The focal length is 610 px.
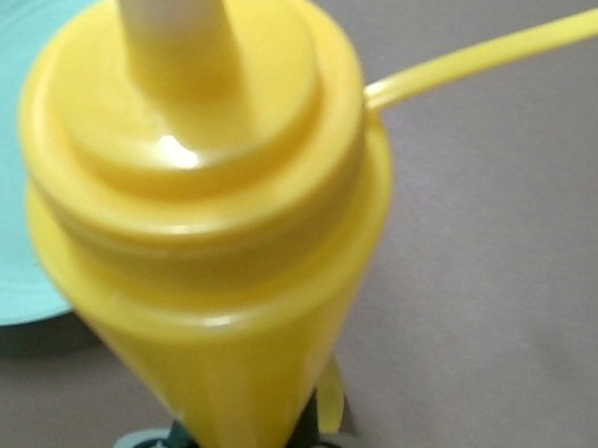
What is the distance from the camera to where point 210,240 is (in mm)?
64

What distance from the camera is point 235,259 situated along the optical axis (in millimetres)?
67

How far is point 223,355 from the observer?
0.258 feet

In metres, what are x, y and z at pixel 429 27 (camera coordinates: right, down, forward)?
(0.055, -0.083, 0.253)

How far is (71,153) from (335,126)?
2.9 centimetres

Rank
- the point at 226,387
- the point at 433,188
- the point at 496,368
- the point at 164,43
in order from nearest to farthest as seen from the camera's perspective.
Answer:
the point at 164,43, the point at 226,387, the point at 496,368, the point at 433,188

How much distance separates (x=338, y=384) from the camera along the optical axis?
0.20 m

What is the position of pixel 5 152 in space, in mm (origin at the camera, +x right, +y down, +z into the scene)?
(-131, -32, 270)

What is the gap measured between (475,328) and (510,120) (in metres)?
0.08

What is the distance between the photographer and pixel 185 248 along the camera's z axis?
0.06 meters

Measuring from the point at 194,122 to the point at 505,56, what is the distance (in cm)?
13.5

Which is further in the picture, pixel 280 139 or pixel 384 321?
pixel 384 321

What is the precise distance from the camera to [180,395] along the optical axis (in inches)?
3.67

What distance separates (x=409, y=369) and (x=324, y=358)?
0.11m

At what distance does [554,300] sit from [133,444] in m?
0.14

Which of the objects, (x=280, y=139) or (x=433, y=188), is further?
(x=433, y=188)

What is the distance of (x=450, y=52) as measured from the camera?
0.807ft

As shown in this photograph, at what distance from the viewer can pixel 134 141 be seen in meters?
0.06

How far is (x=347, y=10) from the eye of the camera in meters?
0.27

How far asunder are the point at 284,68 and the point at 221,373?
42 mm

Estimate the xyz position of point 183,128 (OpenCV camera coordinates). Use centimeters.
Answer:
(-1.2, -1.0, 6.4)

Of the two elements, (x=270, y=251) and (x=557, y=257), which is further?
(x=557, y=257)

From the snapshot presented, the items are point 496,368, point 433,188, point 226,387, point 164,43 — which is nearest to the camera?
point 164,43
